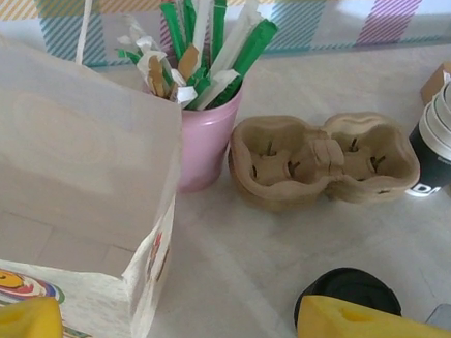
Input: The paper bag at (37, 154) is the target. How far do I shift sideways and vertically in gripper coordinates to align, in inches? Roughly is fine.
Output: 5 inches left / 3 inches down
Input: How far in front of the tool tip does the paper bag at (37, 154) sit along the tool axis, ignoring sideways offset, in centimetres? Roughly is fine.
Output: 27 centimetres
